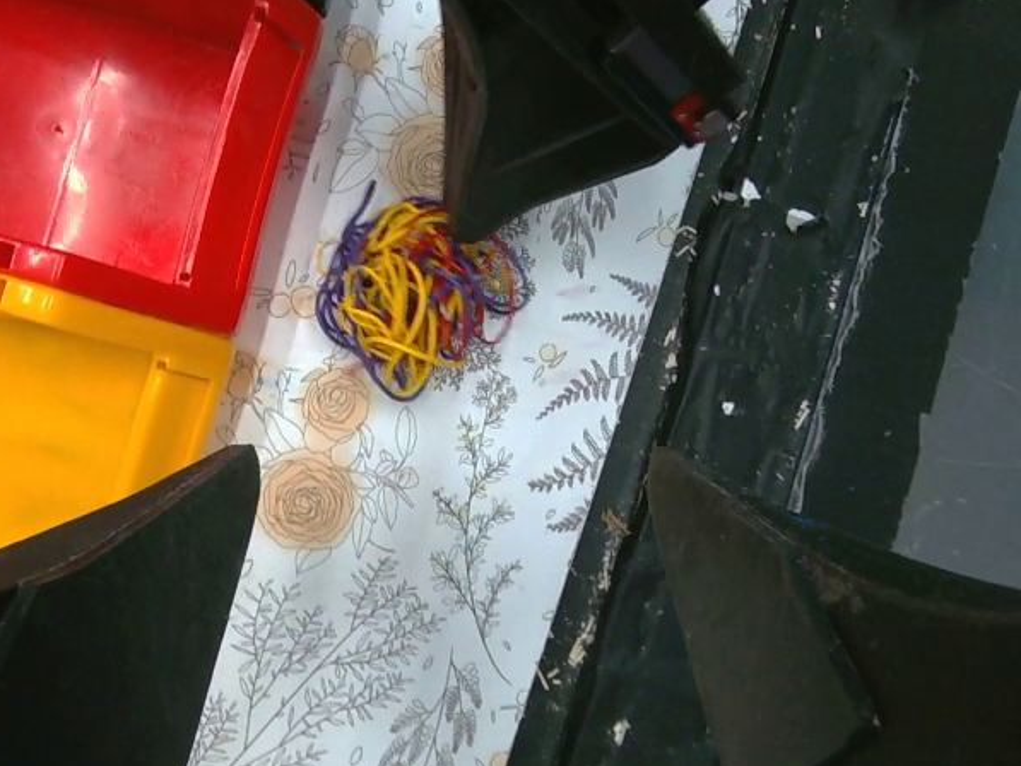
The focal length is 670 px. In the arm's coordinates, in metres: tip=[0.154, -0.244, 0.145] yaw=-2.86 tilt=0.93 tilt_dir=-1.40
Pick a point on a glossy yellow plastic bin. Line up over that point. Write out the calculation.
Glossy yellow plastic bin: pixel (69, 402)
Spot straight below the gripper: (412, 440)
Error right in the picture ≈ -0.132 m
Error up in the picture ≈ 0.014 m
Picture right, in the arm's axes = (cos(yaw), sin(yaw)) = (cos(-2.86), sin(-2.86)) = (-0.961, -0.278)
Picture up, in the arm's axes = (-sin(yaw), cos(yaw)) = (0.278, -0.961)
Move = error right × picture right + error up × picture up = -0.132 × (-0.961, -0.278) + 0.014 × (0.278, -0.961) = (0.131, 0.023) m
New position = tip + move = (0.154, -0.244) + (0.131, 0.023) = (0.285, -0.221) m
Distance to move = √(0.131² + 0.023²) = 0.133 m
Lined up before moving (within 0.02 m)? 0.133 ≥ 0.02, so no
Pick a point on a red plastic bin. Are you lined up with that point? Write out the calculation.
Red plastic bin: pixel (110, 105)
Spot straight below the gripper: (412, 440)
Error right in the picture ≈ -0.119 m
Error up in the picture ≈ 0.129 m
Picture right, in the arm's axes = (cos(yaw), sin(yaw)) = (cos(-2.86), sin(-2.86)) = (-0.961, -0.278)
Picture up, in the arm's axes = (-sin(yaw), cos(yaw)) = (0.278, -0.961)
Move = error right × picture right + error up × picture up = -0.119 × (-0.961, -0.278) + 0.129 × (0.278, -0.961) = (0.150, -0.091) m
New position = tip + move = (0.154, -0.244) + (0.150, -0.091) = (0.304, -0.335) m
Distance to move = √(0.150² + (-0.091)²) = 0.175 m
Lined up (within 0.02 m)? 0.175 ≥ 0.02, so no
